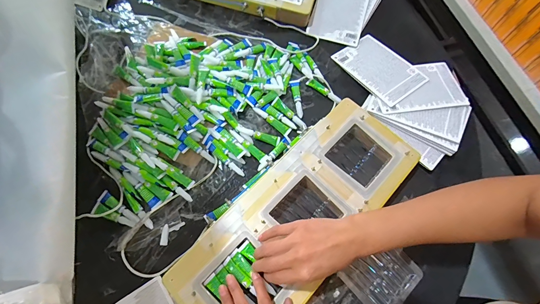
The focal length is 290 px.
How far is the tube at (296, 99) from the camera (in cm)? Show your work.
Endpoints: (294, 80), (299, 117)
Physical size ~ 7.4 cm
Size in the image = sqrt((299 - 294)**2 + (117 - 80)**2) = 37 px
Distance from the camera = focal length * physical size / size in the image = 290 * 7.4 / 37 = 58.0 cm
